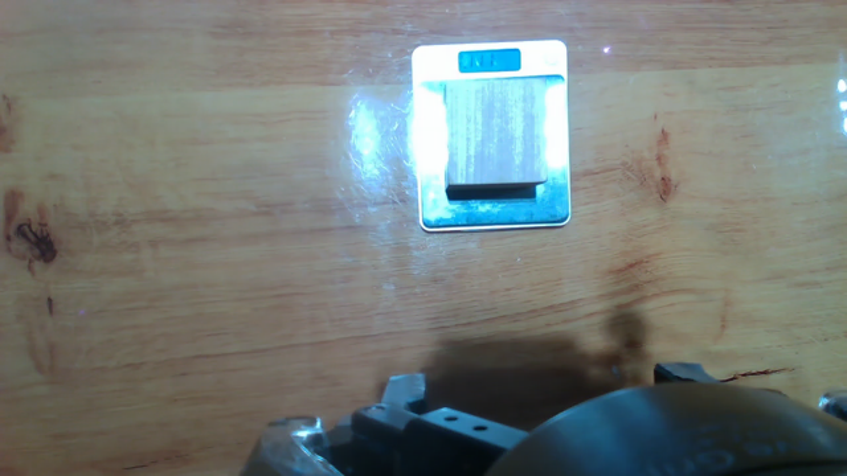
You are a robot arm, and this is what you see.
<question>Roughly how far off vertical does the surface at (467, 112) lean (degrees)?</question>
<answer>83</answer>
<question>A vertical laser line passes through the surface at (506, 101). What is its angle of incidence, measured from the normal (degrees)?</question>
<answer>4</answer>
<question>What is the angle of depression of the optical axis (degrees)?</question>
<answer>89</answer>
